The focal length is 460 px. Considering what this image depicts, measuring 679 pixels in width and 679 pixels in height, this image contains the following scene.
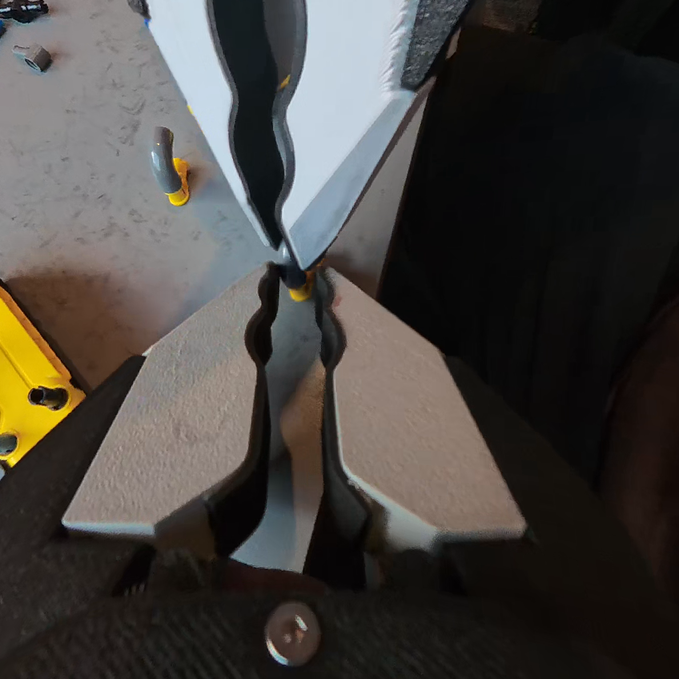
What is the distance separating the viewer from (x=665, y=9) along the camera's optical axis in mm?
584

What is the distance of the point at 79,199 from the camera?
16.4 cm

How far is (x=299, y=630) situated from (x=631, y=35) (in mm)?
796

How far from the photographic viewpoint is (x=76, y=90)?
0.176 metres

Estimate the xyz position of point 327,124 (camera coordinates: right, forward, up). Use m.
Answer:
(-0.003, 0.088, 0.043)

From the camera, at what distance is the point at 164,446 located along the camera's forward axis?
0.244 feet

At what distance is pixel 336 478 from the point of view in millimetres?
74

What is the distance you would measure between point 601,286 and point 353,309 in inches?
7.34

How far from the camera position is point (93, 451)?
0.072 metres

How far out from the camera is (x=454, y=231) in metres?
0.275

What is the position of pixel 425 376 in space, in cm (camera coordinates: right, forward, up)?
(1.6, 9.3, -0.7)

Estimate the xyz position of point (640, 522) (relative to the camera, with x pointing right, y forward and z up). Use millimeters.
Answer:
(113, 193, -69)

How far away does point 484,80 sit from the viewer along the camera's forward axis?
28.5 centimetres

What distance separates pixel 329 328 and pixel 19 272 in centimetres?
12.9

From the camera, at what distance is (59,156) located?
6.64 inches
